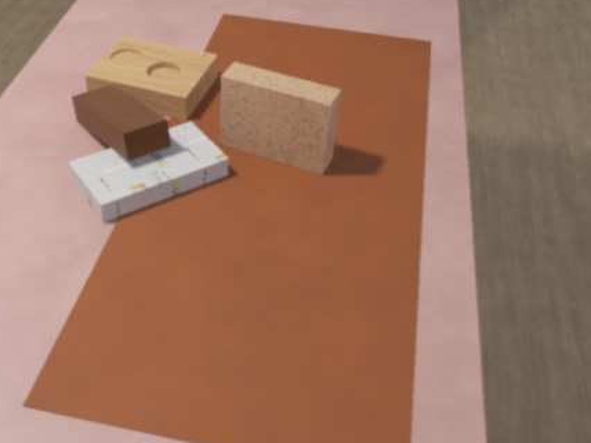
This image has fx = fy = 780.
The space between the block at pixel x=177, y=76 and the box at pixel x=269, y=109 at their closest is 52 millimetres.
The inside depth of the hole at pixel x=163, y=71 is 8 millimetres.
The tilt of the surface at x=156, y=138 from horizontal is 76 degrees.
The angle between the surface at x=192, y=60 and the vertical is 90 degrees.
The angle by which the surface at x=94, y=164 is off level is 0 degrees.
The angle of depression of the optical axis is 42 degrees.
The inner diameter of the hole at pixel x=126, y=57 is 38 millimetres.
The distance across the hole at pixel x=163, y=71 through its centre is 39 millimetres.
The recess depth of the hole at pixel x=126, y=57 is 4 millimetres.
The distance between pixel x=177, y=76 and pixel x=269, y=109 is 150 millimetres.
